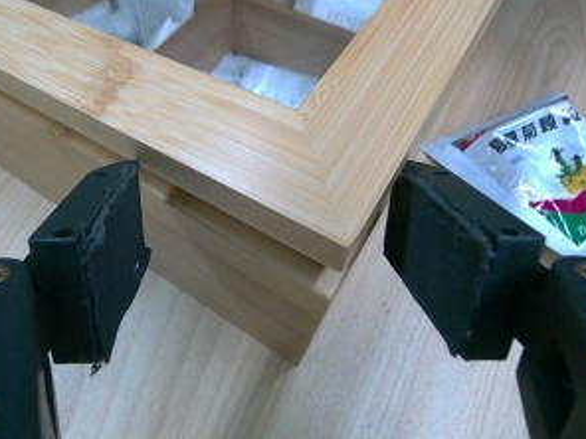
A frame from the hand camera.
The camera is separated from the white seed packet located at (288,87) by 15.4cm.
